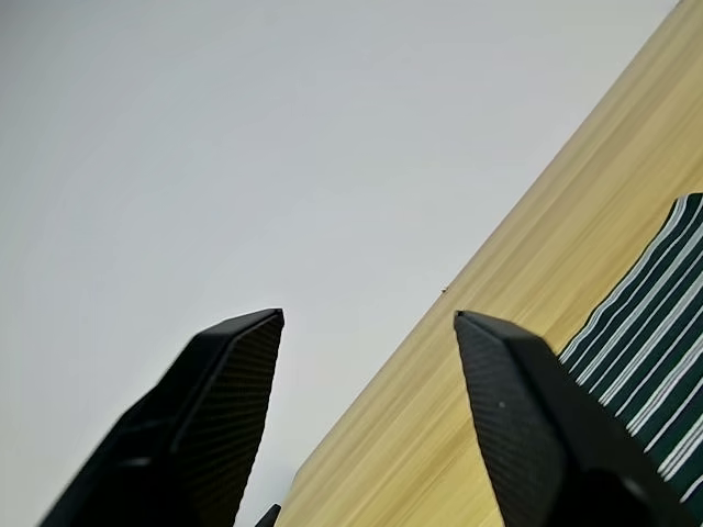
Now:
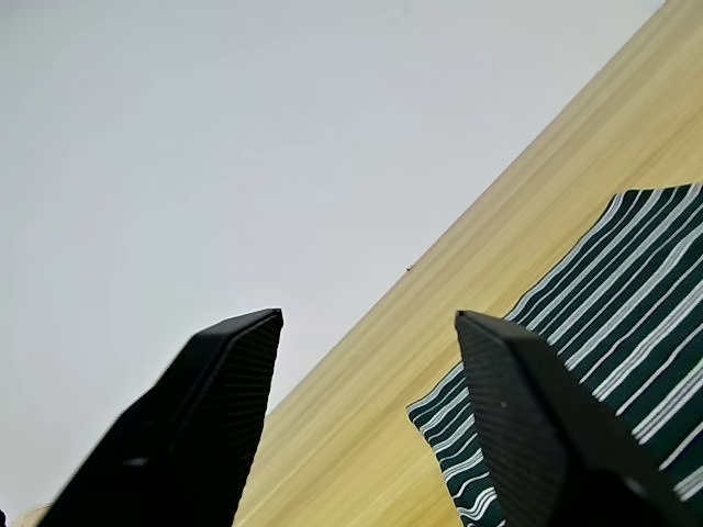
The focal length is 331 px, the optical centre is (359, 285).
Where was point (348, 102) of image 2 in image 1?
[374, 135]
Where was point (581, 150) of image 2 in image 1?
[622, 157]
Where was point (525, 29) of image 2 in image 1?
[542, 46]
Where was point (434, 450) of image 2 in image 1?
hidden
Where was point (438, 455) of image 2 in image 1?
hidden
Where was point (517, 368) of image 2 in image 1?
on the gripper
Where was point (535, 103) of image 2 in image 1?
[560, 116]
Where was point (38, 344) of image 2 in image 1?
[88, 393]
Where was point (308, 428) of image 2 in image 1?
[364, 465]
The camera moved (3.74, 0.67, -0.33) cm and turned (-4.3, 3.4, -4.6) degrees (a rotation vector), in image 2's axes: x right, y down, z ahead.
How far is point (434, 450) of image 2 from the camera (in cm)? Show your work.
Match in image 1: hidden, so can't triangulate
Estimated depth ≈ 28.7 cm
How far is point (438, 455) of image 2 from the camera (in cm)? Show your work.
Match in image 1: hidden, so can't triangulate
Estimated depth ≈ 27.9 cm
